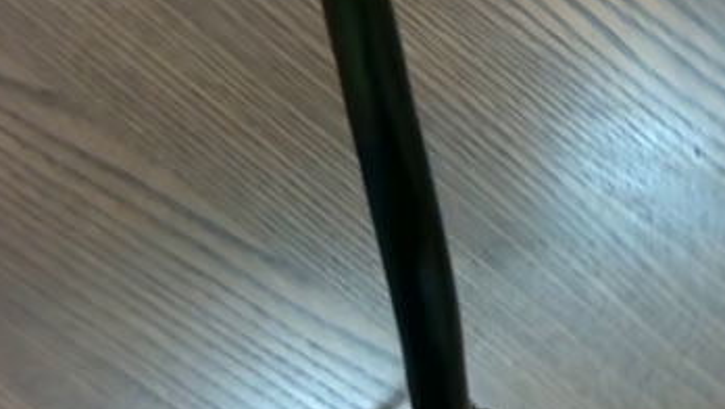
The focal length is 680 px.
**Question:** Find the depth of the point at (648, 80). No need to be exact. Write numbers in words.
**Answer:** Twenty-three centimetres

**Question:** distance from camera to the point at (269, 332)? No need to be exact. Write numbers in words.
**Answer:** Twenty-eight centimetres

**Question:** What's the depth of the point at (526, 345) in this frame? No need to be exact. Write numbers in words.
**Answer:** Twenty-six centimetres

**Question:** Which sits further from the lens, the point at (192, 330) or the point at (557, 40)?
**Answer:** The point at (192, 330)

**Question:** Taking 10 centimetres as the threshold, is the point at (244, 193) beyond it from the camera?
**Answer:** Yes

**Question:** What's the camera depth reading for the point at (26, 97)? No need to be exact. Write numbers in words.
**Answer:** Twenty-eight centimetres

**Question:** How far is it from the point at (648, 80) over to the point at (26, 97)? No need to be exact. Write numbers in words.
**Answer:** Twenty-three centimetres

